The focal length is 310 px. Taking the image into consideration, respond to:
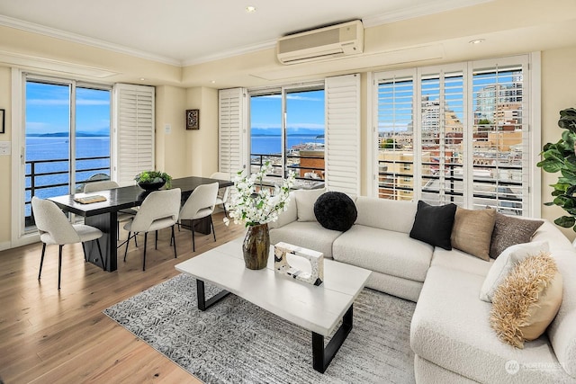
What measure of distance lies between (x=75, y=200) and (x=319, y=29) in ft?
10.2

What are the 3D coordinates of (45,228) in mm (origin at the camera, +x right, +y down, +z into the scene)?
(-2178, 331, 2811)

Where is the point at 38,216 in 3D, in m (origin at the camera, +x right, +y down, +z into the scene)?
(-2.26, 0.22, 2.83)

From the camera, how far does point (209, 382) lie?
1734mm

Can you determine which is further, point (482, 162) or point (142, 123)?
point (142, 123)

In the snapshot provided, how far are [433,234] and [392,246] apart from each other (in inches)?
14.8

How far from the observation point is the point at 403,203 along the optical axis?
10.7ft

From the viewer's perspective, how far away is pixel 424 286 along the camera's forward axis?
2039mm

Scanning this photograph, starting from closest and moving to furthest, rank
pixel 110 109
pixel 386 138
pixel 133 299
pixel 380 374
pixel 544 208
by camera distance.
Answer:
1. pixel 380 374
2. pixel 133 299
3. pixel 544 208
4. pixel 386 138
5. pixel 110 109

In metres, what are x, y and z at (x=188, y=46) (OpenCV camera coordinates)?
(-1.32, -1.93, 4.15)

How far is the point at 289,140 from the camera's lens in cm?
529

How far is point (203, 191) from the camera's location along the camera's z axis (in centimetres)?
378

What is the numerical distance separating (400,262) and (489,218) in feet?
2.74

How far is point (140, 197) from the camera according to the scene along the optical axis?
3424mm

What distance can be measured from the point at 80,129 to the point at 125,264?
2492 millimetres

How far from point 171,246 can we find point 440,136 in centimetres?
355

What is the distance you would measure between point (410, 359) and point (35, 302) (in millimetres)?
2896

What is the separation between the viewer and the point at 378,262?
105 inches

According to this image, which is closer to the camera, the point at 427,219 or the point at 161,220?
the point at 427,219

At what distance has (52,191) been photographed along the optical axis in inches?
179

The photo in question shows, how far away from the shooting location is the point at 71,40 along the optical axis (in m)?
3.65

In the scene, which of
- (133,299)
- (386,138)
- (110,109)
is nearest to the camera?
(133,299)

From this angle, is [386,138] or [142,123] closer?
[386,138]
